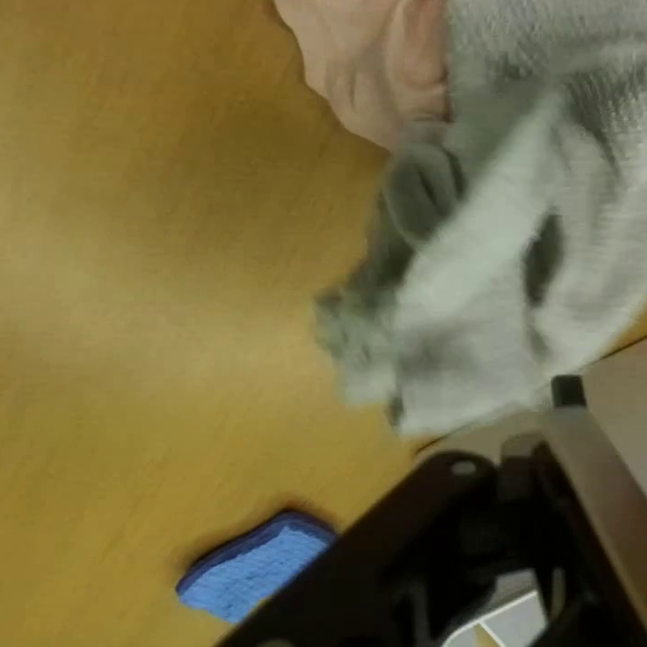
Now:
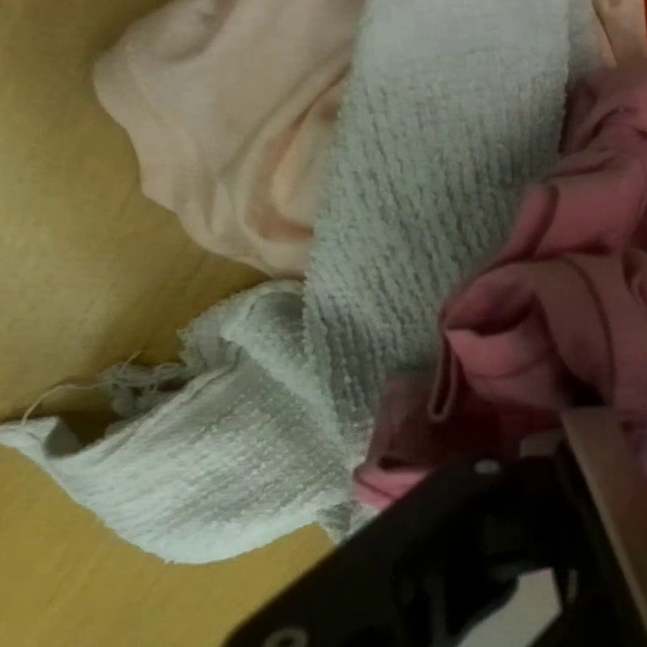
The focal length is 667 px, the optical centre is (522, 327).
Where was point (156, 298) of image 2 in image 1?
[298, 172]
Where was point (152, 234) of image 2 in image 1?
[296, 118]
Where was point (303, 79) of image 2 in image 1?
out of view
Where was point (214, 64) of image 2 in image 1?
out of view
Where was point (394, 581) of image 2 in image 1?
on the gripper
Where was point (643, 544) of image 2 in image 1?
on the gripper
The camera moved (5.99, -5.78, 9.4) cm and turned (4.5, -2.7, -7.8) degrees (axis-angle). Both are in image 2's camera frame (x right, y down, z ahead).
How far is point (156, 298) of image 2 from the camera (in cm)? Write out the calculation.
Match in image 1: (298, 172)
Lens distortion: small
Without the rotation = (298, 172) rotated by (-4.5, 2.7, 7.8) degrees = (355, 202)
Shift in x = 355 - 156 = 199 px
Pixels from centre = 355 - 522 = -167 px
Depth = (focal length * move right - pixels from centre * move ahead) / shift = (667 * 5.99 - (-167) * 9.4) / 199 = (3995.33 - (-1569.8)) / 199 = 5565.13 / 199 = 28.0 cm
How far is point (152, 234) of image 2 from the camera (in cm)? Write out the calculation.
Match in image 1: (296, 118)
Lens distortion: small
Without the rotation = (296, 118) rotated by (-4.5, 2.7, 7.8) degrees = (361, 151)
Shift in x = 361 - 152 = 209 px
Pixels from centre = 361 - 522 = -161 px
Depth = (focal length * move right - pixels from centre * move ahead) / shift = (667 * 5.99 - (-161) * 9.4) / 209 = (3995.33 - (-1513.4)) / 209 = 5508.73 / 209 = 26.4 cm
